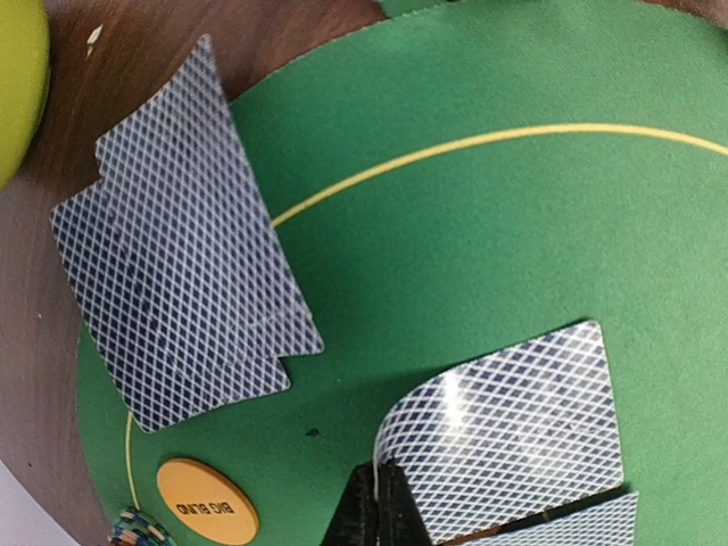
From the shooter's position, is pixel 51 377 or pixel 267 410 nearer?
pixel 267 410

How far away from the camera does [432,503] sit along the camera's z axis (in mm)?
106

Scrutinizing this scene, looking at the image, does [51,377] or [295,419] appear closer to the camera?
[295,419]

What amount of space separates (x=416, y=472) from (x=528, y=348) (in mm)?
49

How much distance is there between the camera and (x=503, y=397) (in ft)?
0.315

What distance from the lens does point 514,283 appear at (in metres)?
0.090

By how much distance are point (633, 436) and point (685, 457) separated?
2.9 cm

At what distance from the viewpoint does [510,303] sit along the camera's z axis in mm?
91

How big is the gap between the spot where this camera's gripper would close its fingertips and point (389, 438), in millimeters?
13

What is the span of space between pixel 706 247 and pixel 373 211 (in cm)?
9.2

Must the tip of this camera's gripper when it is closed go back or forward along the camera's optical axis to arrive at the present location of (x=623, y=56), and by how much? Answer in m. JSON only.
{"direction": "back", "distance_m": 0.024}

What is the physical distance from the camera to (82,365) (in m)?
0.130

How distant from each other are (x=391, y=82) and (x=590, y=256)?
0.212 ft

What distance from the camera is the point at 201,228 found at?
3.79 inches

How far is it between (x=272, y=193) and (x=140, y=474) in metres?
0.146

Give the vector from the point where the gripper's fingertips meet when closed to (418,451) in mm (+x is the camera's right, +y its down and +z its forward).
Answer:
(11, -4, 9)

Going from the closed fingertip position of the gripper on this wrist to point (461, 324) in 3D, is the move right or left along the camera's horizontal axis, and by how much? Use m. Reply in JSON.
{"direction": "right", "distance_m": 0.021}

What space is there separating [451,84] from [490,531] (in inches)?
5.26

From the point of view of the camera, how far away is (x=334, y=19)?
83 mm

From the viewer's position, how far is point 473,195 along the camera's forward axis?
87mm

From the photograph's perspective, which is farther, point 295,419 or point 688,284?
point 295,419

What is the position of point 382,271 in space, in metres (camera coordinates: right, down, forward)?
(0.002, -0.003, 0.096)

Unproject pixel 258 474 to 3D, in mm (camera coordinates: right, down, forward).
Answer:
(-42, 69, 122)

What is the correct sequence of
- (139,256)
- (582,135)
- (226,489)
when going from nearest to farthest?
1. (582,135)
2. (139,256)
3. (226,489)

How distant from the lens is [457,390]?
9.8 cm

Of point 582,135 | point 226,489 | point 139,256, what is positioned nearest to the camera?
point 582,135

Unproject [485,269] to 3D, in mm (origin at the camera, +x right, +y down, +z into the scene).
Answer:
(27, -4, 91)
